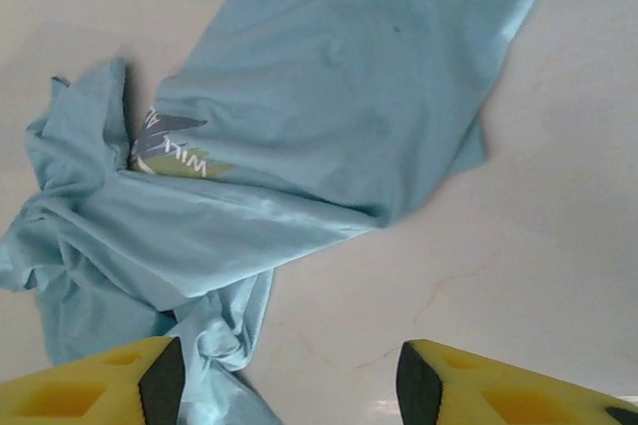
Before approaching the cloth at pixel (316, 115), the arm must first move 1.7 centimeters right and 0.0 centimeters up.
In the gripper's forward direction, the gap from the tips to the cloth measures 19.8 centimeters.
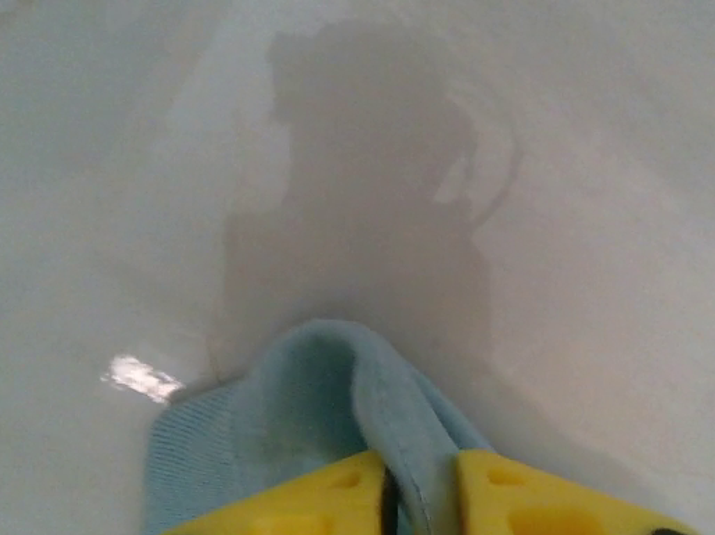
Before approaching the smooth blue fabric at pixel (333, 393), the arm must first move 1.7 centimeters left and 0.9 centimeters up.
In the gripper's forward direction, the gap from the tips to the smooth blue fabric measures 1.1 centimeters.
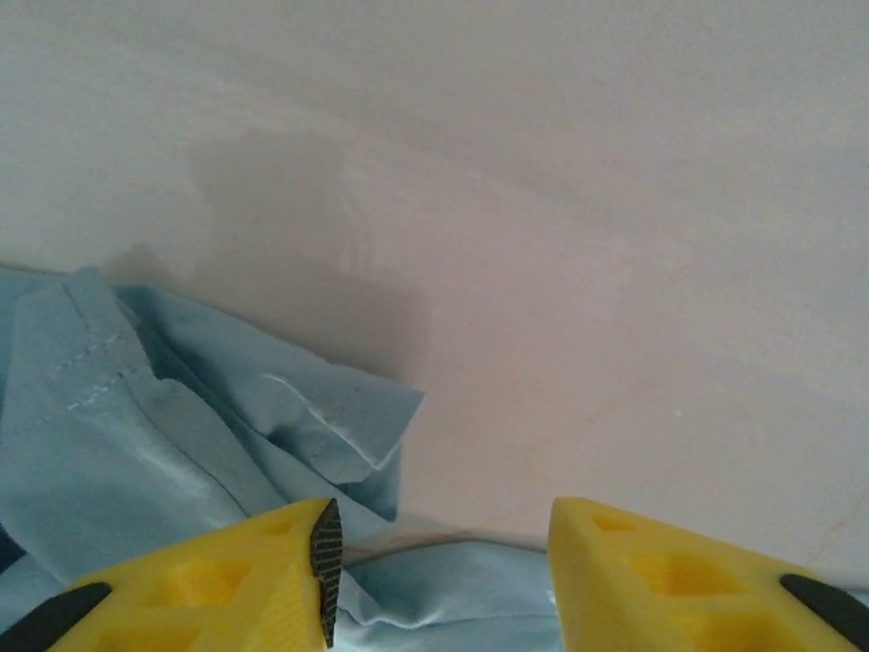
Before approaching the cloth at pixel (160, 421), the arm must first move 6.2 centimeters left and 0.3 centimeters up.
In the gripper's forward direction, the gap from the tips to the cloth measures 2.6 centimeters.
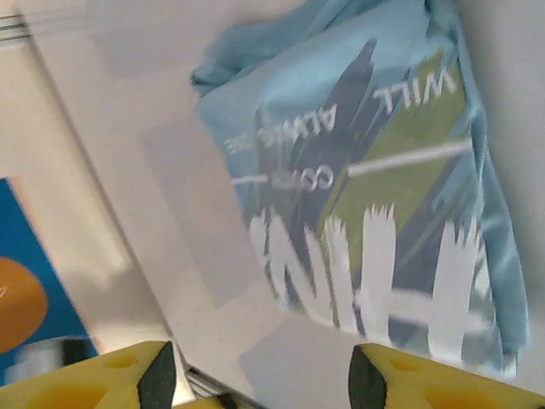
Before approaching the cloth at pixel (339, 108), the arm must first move 4.2 centimeters right and 2.5 centimeters up.
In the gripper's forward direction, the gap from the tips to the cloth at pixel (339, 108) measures 15.4 centimeters.
